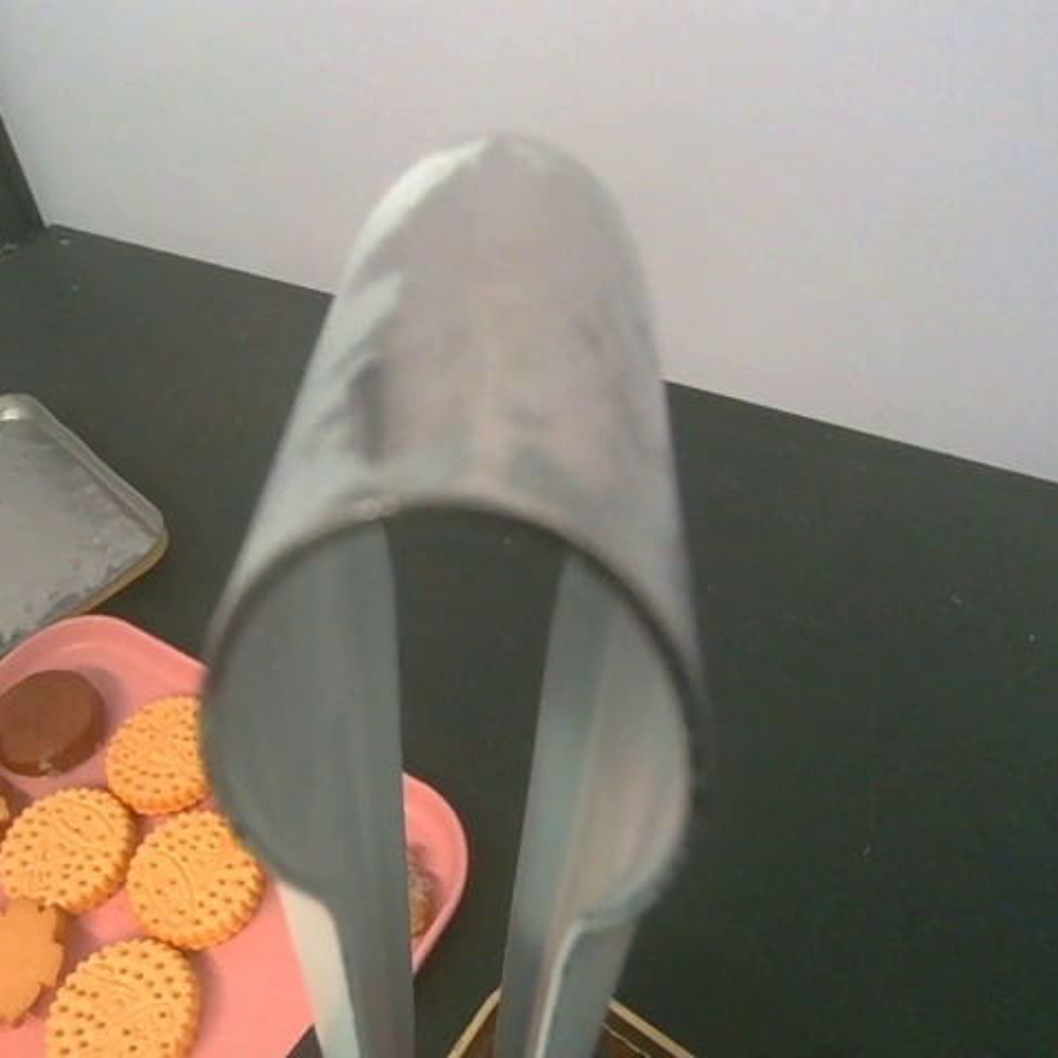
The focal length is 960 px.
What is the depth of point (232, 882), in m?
0.320
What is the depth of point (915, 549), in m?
0.411
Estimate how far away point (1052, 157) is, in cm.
37.0
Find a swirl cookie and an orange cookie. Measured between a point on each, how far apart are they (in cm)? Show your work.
Swirl cookie: at (69, 838), depth ≈ 33.7 cm
Orange cookie: at (192, 880), depth ≈ 32.3 cm
Offset in the image plane ≈ 4.9 cm
Depth offset = 33.7 − 32.3 = 1.4 cm
Distance = √(offset in the image plane² + depth offset²) = √(4.9² + 1.4²) = 5.1 cm
